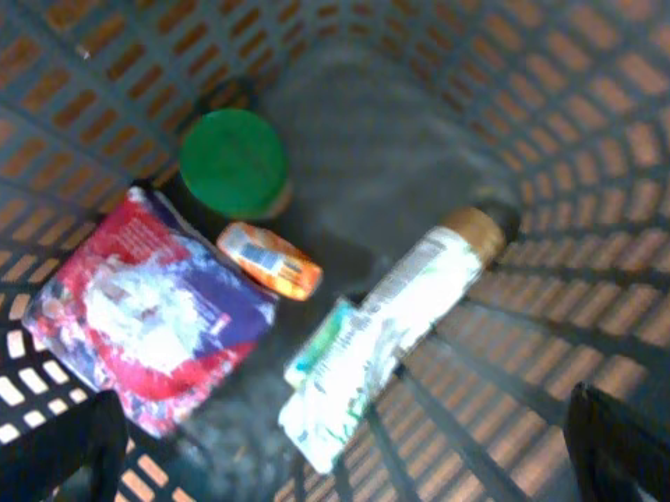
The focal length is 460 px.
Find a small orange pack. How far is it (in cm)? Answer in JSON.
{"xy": [267, 260], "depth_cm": 31.3}
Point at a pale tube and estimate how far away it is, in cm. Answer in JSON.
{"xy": [388, 342], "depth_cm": 31.9}
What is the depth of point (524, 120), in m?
0.311
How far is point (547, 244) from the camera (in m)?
0.294
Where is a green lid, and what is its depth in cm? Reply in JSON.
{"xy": [233, 163], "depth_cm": 29.4}
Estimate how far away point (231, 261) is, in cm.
32.0
